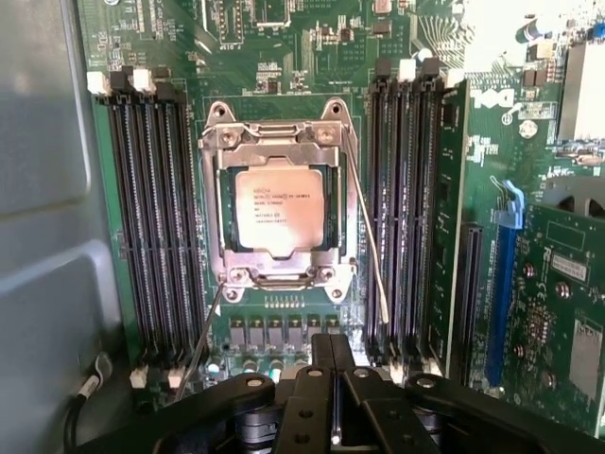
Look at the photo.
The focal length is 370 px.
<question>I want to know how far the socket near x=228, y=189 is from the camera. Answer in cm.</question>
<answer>18.3 cm.</answer>
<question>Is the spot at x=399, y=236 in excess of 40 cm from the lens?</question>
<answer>No.</answer>
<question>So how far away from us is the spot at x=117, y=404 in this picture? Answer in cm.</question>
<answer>20.1 cm.</answer>
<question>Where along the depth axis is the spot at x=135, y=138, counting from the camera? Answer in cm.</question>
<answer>18.0 cm.</answer>
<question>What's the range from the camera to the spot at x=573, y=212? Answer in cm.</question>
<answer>14.7 cm.</answer>
